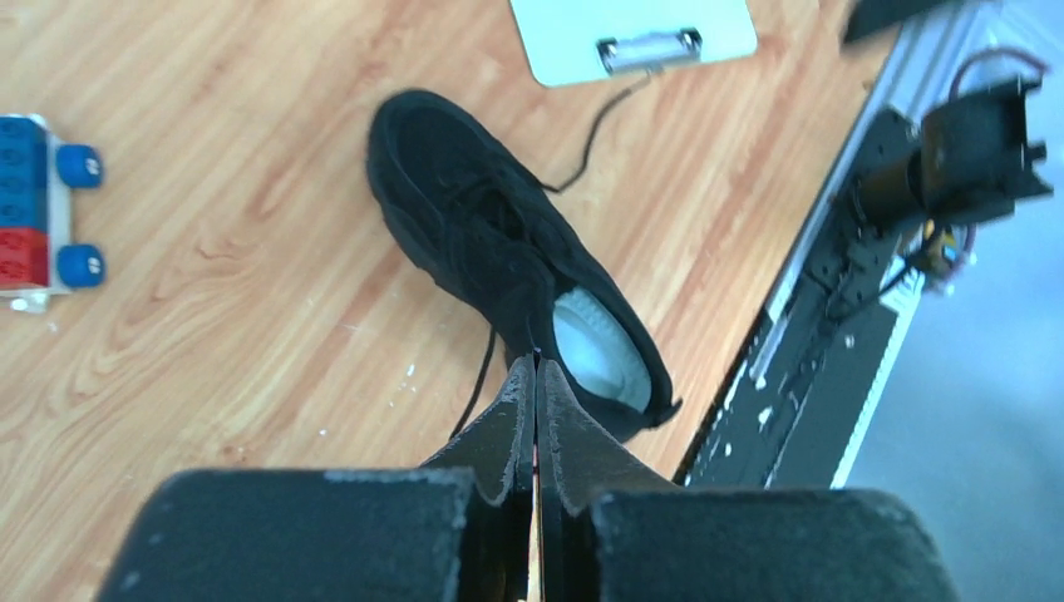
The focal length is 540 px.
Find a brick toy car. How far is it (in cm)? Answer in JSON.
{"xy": [49, 266], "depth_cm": 31.3}
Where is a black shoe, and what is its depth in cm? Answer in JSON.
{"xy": [478, 226], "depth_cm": 32.2}
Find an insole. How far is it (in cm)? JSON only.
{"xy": [596, 348], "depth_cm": 33.8}
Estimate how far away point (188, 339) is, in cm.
35.1
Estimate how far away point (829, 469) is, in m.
0.448
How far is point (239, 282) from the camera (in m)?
0.364
